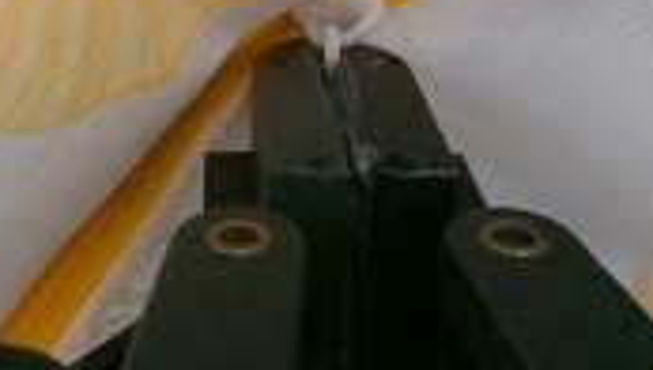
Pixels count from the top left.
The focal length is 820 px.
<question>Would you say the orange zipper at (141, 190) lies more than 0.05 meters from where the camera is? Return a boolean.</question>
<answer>True</answer>
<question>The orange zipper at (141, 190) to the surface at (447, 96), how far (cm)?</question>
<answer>I get 6 centimeters.</answer>
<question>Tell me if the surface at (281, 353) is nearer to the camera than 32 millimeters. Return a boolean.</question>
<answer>False</answer>
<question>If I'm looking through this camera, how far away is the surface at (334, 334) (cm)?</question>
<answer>9 centimeters from the camera.</answer>
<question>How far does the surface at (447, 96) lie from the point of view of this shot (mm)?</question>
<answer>That's 144 millimeters.</answer>
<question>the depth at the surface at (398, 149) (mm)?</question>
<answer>Approximately 86 millimeters.</answer>
